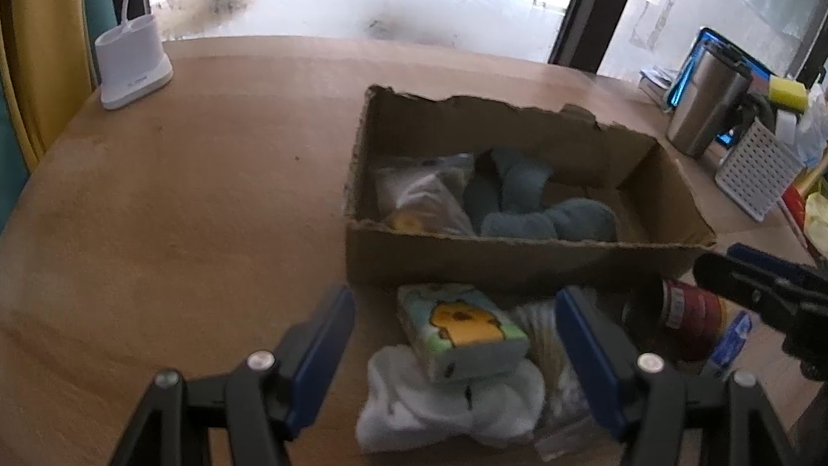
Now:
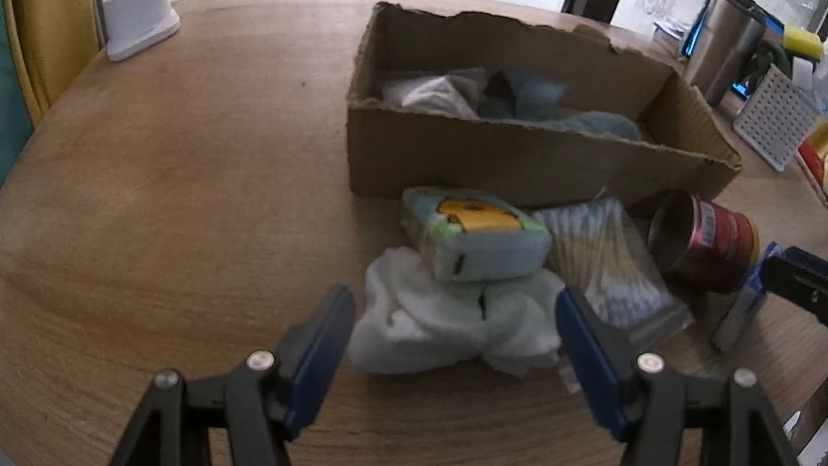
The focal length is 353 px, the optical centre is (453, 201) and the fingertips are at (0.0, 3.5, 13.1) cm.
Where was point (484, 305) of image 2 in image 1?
[470, 396]
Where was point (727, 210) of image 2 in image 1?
[697, 289]
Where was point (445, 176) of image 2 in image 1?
[437, 274]
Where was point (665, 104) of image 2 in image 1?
[648, 172]
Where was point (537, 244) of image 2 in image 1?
[517, 348]
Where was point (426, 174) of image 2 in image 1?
[419, 271]
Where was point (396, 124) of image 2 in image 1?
[392, 241]
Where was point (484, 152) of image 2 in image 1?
[471, 260]
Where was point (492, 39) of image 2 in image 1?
[480, 122]
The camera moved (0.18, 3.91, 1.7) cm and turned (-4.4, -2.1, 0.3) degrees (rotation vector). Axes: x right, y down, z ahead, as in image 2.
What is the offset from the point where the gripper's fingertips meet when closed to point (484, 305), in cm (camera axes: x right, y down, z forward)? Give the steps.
Match in image 1: (470, 396)
Lens distortion: too large to triangulate
Depth ~ 13.9 cm
Right of the camera = (x - centre x) * depth / focal length = (484 - 453) * 13.9 / 353 = 1.2 cm
Down from the camera = (y - centre y) * depth / focal length = (305 - 201) * 13.9 / 353 = 4.1 cm
Offset = (right, down, depth) - fingertips = (1.2, 4.1, 13.9) - (0.0, 3.5, 13.1) = (1.2, 0.6, 0.8) cm
Would closing now pinch that exact spot? maybe
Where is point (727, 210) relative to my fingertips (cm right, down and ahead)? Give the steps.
Match in image 1: (697, 289)
Lens distortion: too large to triangulate
Depth ~ 17.2 cm
Right of the camera ~ 17.2 cm
Down from the camera ~ 0.6 cm
Offset = (right, down, depth) - fingertips = (17.2, 0.6, 17.2) - (0.0, 3.5, 13.1) = (17.2, -2.9, 4.1) cm
Would closing now pinch that exact spot? no
